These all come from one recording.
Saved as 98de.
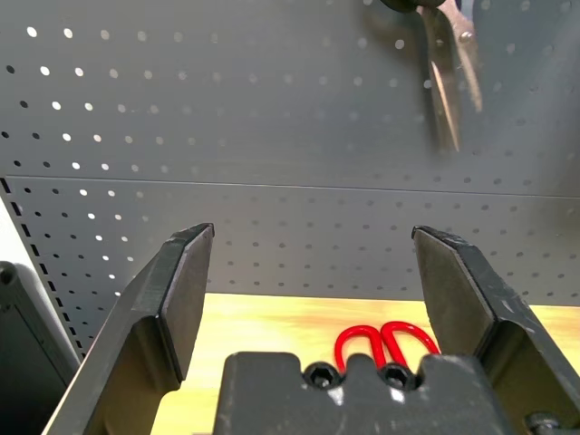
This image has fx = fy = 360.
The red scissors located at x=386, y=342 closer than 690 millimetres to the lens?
yes
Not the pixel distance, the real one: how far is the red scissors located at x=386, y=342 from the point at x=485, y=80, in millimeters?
roughly 215 millimetres
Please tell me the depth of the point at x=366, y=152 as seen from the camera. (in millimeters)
roughly 264 millimetres
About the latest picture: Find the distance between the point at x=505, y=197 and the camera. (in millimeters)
roughly 282 millimetres
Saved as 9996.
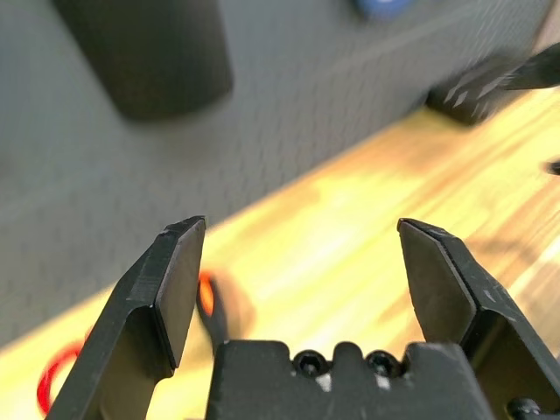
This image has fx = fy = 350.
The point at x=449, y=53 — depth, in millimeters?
roughly 457 millimetres
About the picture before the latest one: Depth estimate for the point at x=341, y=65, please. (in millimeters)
roughly 232 millimetres
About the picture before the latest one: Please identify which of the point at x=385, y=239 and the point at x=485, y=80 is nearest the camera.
the point at x=485, y=80
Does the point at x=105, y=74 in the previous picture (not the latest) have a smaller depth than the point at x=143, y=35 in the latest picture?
no
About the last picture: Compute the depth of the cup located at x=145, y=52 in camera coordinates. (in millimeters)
roughly 135 millimetres
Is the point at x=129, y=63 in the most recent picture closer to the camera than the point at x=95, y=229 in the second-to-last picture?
yes
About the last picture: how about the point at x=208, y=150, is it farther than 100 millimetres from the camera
yes
